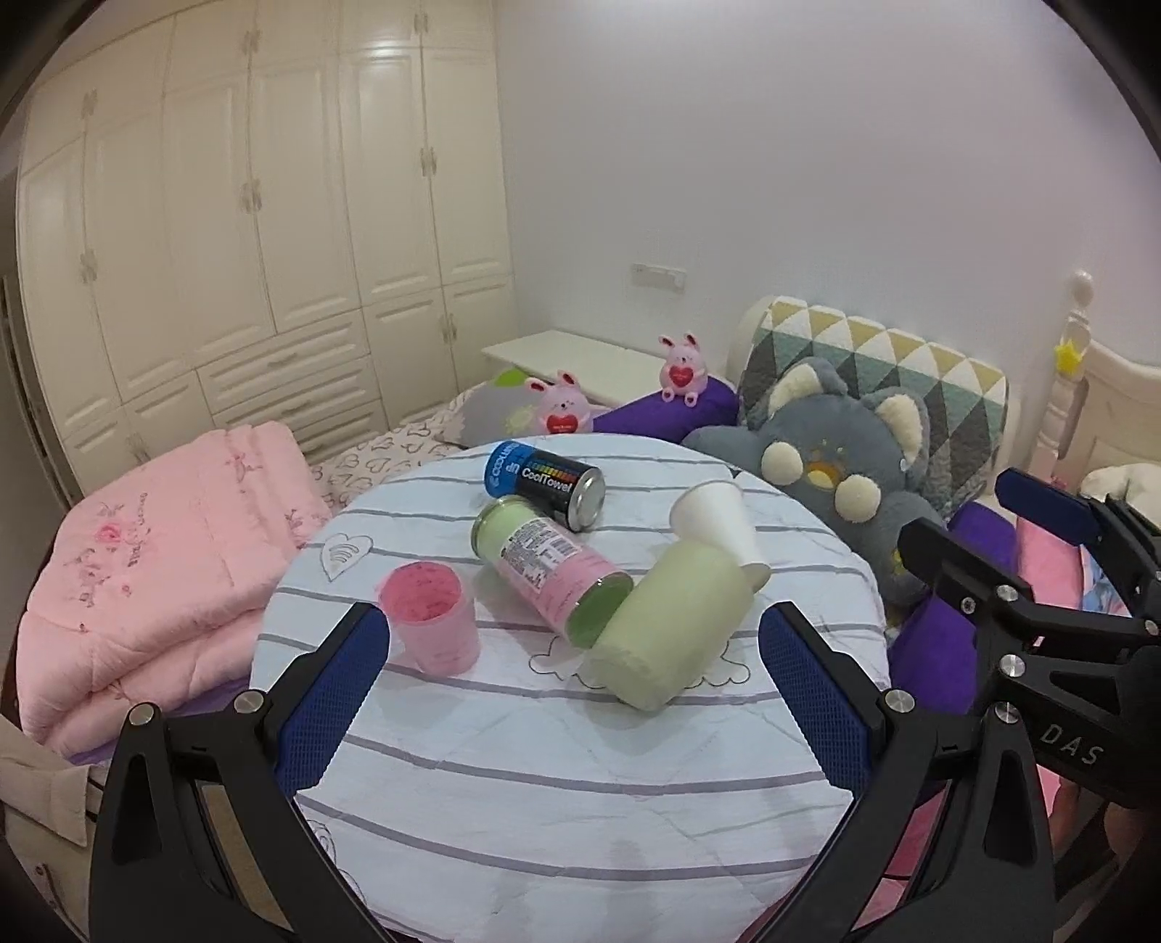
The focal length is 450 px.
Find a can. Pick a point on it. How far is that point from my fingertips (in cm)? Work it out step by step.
Where the fingertips would meet: at (569, 593), depth ≈ 13.1 cm
Can: at (545, 483), depth ≈ 41.5 cm
Forward = object depth − fingertip depth = 41.5 − 13.1 = 28.4 cm
Right of the fingertips ≈ -2.3 cm
Down from the fingertips ≈ -2.9 cm
Distance = √(forward² + right² + down²) = √(28.4² + (-2.3)² + (-2.9)²) = 28.6 cm
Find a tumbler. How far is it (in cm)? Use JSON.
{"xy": [675, 624], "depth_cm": 25.5}
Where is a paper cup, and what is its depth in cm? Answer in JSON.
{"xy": [719, 523], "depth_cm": 33.8}
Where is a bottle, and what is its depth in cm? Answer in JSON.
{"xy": [552, 570], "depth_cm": 30.7}
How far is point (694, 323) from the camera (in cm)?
138.8
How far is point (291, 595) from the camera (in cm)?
36.2
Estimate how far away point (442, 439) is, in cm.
151.5
